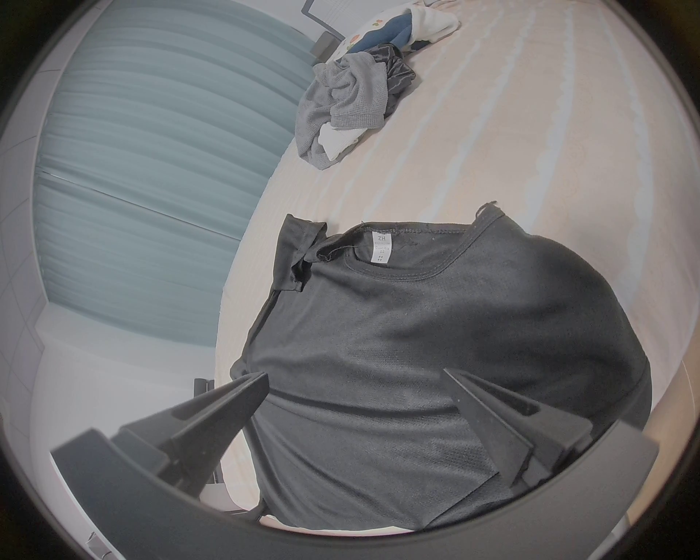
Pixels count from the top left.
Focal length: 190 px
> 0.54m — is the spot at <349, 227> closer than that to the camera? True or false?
True.
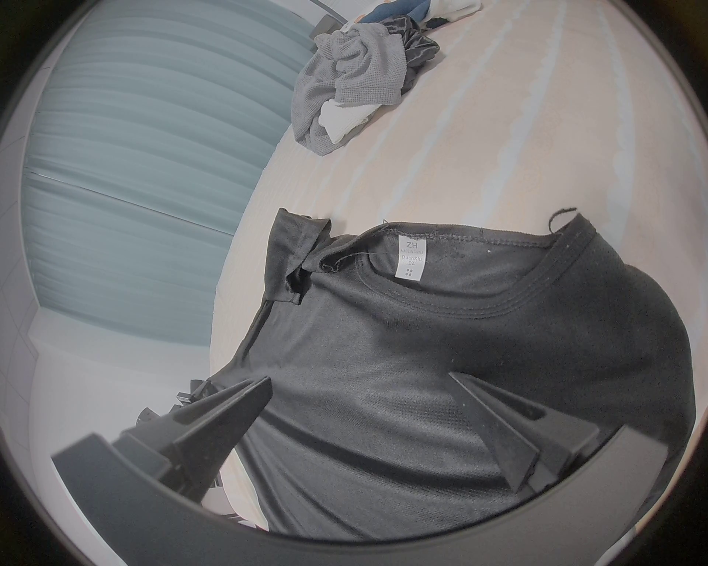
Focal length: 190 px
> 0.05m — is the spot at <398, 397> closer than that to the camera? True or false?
False.
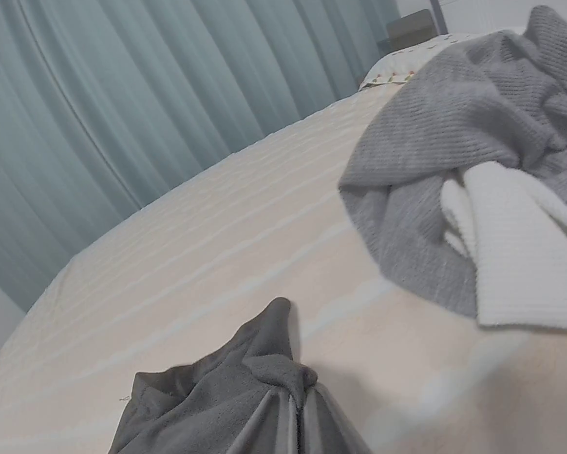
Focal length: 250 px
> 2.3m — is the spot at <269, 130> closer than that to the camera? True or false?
True.
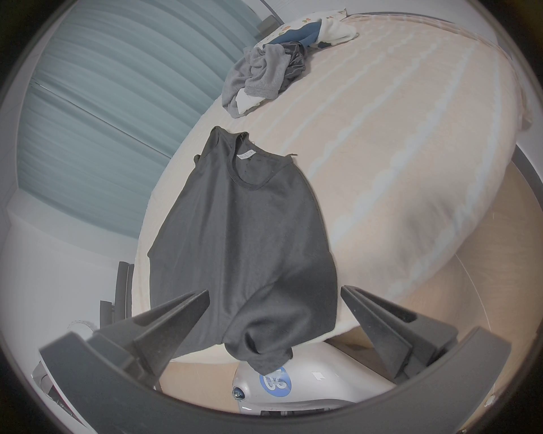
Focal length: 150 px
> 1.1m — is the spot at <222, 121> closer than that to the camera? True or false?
True.
